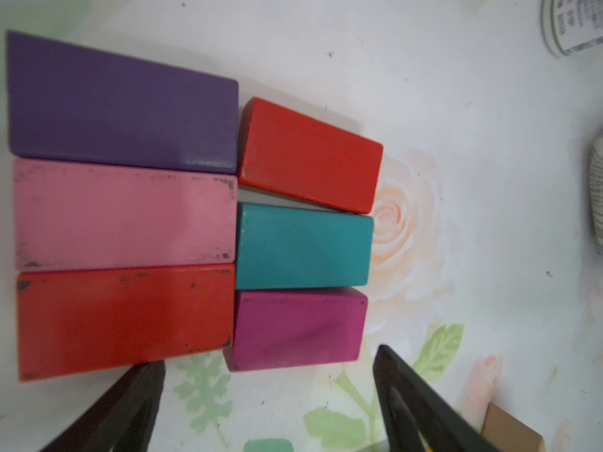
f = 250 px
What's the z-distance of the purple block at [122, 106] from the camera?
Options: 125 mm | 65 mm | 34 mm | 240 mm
65 mm
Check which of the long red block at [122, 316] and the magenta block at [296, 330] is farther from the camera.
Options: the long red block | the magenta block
the magenta block
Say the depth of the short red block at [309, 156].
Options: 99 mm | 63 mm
99 mm
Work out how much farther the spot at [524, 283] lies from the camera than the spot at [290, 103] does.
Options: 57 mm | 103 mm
103 mm
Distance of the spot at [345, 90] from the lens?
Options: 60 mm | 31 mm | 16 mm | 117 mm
117 mm
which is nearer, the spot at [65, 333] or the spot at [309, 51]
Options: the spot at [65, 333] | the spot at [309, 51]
the spot at [65, 333]
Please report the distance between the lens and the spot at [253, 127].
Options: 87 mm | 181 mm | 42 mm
87 mm
